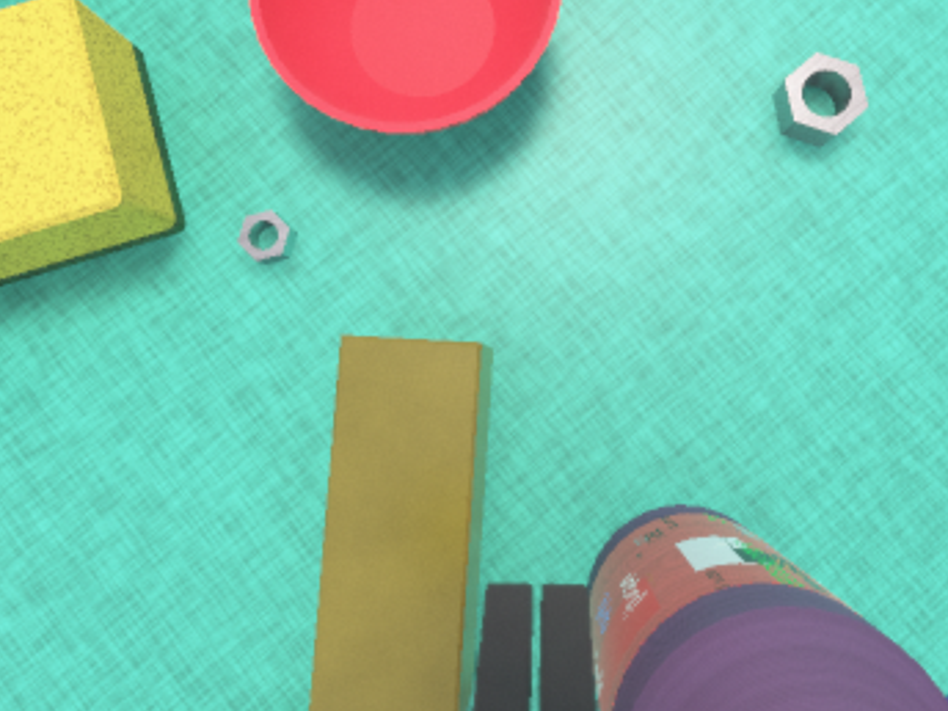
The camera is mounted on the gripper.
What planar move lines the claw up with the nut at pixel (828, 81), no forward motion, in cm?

10.0 centimeters right, 5.3 centimeters up.

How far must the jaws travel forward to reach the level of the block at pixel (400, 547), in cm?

7.2 centimeters.

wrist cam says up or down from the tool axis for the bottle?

Down.

